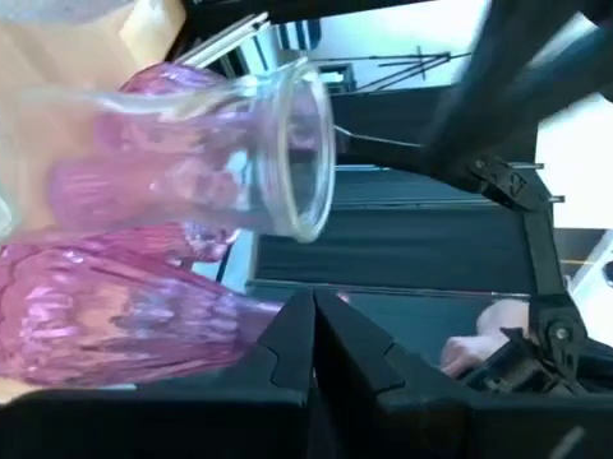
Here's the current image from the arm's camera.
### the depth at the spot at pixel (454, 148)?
~11.4 centimeters

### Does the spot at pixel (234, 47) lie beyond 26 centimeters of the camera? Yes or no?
yes

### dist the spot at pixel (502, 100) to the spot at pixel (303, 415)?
~10.5 centimeters

